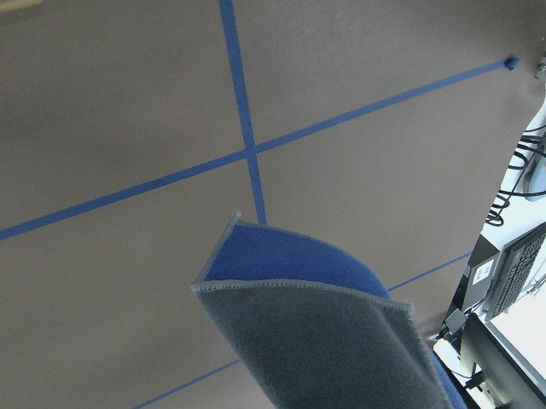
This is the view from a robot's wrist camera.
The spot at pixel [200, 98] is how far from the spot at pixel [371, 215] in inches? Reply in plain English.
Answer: Around 11.9 in, point to point.
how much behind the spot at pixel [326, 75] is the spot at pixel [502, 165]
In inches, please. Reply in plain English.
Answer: It's 9.3 in deeper.
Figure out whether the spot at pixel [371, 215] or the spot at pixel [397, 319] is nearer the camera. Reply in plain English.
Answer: Should be the spot at pixel [397, 319].
